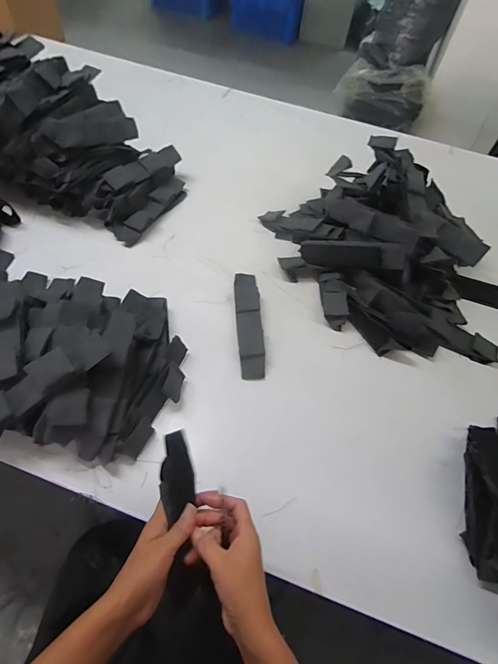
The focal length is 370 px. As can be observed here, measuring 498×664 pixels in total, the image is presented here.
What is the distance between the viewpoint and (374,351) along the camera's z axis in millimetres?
698

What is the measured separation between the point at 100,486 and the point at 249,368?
290 millimetres

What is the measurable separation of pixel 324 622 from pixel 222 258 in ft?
4.020

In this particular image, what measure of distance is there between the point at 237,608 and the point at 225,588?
1.9 cm

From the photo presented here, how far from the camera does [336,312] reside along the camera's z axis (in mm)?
715

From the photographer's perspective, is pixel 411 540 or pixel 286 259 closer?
pixel 411 540

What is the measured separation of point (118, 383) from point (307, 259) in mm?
456

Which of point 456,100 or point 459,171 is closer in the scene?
point 459,171

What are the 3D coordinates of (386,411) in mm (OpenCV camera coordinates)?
(232, 135, 634)

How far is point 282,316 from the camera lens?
2.404 ft

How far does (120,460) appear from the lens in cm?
56.2

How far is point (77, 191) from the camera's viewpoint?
2.572 feet

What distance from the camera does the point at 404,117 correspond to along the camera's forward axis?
201.4cm

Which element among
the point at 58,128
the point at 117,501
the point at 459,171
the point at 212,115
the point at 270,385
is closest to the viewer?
the point at 117,501

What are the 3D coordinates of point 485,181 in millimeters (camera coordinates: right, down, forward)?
(742, -473, 1172)

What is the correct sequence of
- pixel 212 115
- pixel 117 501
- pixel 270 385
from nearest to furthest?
pixel 117 501 < pixel 270 385 < pixel 212 115

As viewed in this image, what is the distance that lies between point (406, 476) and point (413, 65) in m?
2.456

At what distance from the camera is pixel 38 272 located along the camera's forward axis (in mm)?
761

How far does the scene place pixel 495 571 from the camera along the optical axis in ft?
1.553

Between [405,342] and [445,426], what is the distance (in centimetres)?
15.6

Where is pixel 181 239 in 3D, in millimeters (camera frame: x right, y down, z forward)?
(-152, -207, 838)

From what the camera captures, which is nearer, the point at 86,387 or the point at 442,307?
the point at 86,387

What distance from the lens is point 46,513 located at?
4.119ft
